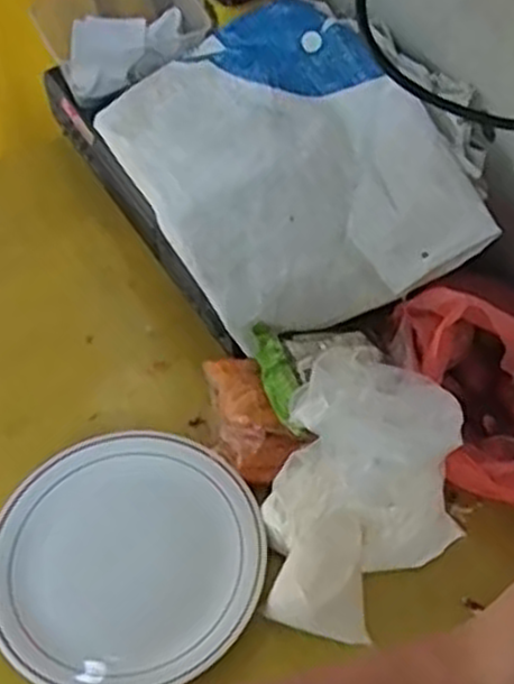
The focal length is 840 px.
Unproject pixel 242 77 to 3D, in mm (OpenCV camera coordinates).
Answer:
(-14, -268, 852)

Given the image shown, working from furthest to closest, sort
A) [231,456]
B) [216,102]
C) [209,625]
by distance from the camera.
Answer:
[216,102], [231,456], [209,625]

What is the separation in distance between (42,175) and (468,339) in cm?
53.9

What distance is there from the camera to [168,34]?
3.087 feet

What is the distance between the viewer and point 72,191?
0.986 meters

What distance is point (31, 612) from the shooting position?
2.263 feet

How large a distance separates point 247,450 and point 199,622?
0.488 ft

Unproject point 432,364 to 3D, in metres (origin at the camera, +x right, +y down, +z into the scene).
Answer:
(0.158, 0.021, 0.750)

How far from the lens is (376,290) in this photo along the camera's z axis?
0.764 metres

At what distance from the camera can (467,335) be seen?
768 millimetres

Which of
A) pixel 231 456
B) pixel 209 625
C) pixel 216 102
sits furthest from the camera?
pixel 216 102

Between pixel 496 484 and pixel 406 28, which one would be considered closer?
pixel 496 484

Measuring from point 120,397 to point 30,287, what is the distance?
0.173 m

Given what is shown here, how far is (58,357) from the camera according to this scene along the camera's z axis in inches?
33.42

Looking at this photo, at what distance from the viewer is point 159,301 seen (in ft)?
2.904

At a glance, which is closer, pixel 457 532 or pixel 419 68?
pixel 457 532

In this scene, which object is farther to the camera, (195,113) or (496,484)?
(195,113)

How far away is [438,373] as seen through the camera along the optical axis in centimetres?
75.0

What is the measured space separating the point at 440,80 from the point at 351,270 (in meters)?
0.208

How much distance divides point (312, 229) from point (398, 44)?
224 mm

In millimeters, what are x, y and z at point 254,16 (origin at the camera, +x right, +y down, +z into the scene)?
(-3, -344, 886)

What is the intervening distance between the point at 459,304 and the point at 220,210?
0.785ft

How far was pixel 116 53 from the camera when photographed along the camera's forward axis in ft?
3.013
